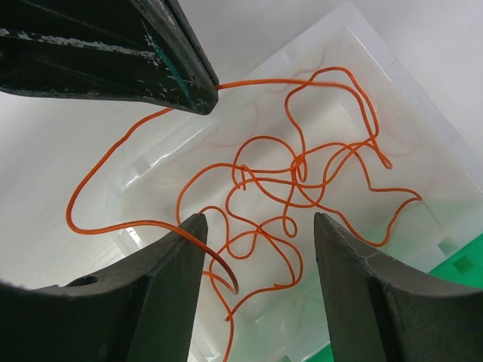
Input: Does the end effector need a leftward or rightward shift to align with the bin near (x=426, y=161)?
1) right
2) left
Output: 1
Input: Along the gripper's forward direction, how far do the fingertips have left to the bin near (x=426, y=161)?
1) 10.6 cm
2) 6.6 cm
Output: 2
